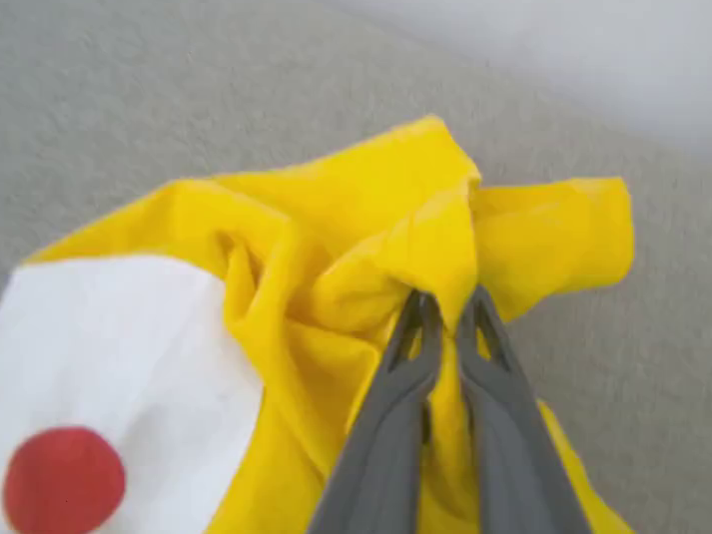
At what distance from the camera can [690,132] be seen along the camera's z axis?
30.4 cm

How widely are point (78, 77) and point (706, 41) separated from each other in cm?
32.2

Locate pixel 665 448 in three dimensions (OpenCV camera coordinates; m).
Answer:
(0.110, 0.066, 0.166)

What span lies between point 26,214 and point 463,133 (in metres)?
0.175

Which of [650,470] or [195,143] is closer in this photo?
[650,470]

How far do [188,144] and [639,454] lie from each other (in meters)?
0.212

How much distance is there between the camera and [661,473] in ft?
0.534

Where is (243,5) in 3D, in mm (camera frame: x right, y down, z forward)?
(-58, -135, 259)

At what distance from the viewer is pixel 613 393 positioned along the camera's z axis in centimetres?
17.3

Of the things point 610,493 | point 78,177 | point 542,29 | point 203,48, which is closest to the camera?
point 610,493

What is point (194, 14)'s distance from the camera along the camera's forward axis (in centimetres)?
25.4

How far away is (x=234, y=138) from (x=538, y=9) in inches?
8.07

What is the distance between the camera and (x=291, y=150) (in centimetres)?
21.7

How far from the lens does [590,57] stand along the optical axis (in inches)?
11.62

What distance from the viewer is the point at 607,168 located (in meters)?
0.218

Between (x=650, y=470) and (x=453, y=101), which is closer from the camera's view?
(x=650, y=470)

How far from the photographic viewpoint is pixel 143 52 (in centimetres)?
24.0

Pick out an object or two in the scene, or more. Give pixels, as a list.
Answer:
- garment [410,235]
